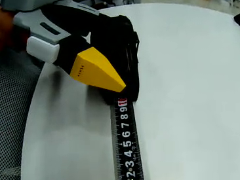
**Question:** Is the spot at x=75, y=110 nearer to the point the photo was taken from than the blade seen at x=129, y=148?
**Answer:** no

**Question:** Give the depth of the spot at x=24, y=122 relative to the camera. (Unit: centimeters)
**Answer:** 20.1

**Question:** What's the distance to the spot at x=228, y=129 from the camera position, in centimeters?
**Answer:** 12.7

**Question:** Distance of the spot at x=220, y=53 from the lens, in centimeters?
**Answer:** 20.5

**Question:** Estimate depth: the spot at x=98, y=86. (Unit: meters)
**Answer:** 0.136

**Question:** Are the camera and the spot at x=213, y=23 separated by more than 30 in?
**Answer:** no

